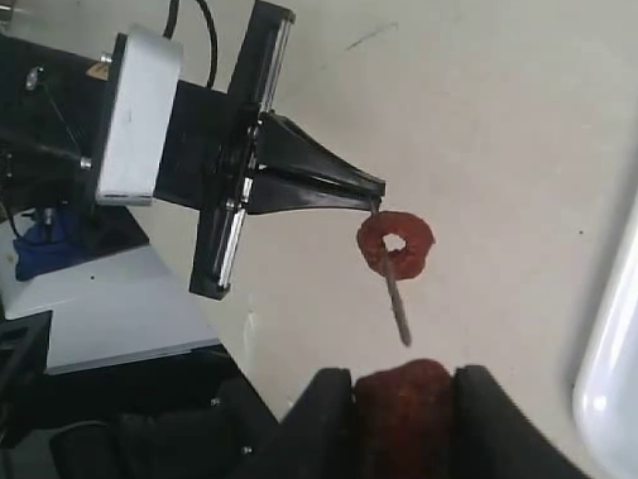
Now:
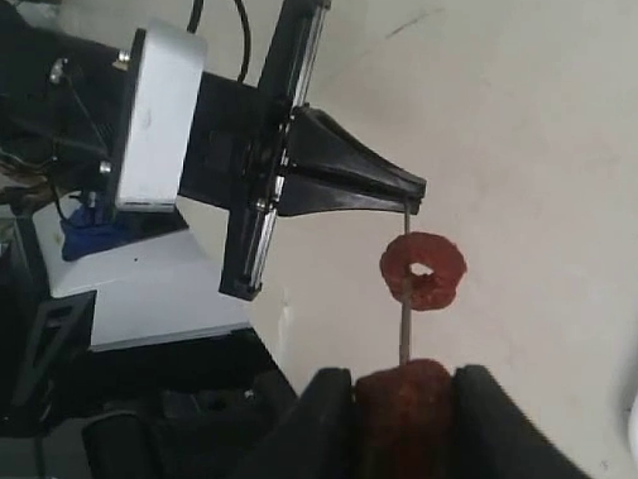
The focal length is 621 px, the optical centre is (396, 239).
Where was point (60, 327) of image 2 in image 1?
[14, 350]
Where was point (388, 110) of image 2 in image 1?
[346, 120]
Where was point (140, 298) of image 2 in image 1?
[98, 317]
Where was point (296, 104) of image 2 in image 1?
[263, 110]
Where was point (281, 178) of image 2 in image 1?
[249, 180]
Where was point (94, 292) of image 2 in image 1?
[49, 312]
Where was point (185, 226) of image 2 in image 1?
[145, 241]
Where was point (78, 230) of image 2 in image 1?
[34, 248]
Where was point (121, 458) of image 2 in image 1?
[90, 465]
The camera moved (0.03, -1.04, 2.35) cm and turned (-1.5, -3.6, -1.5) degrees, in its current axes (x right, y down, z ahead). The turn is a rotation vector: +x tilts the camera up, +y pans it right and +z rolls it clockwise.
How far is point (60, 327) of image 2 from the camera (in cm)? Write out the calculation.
In image 1: (14, 350)
Lens distortion: small
Without the rotation = (14, 350) rotated by (1.5, 3.6, 1.5) degrees = (65, 321)
Shift in y = 321 - 327 = -6 px, too small to triangulate
Depth ≈ 122.5 cm
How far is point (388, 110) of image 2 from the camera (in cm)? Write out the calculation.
In image 1: (346, 120)
Lens distortion: small
Without the rotation = (346, 120) rotated by (1.5, 3.6, 1.5) degrees = (388, 103)
Shift in y = 103 - 110 = -7 px, too small to triangulate
Depth ≈ 46.0 cm
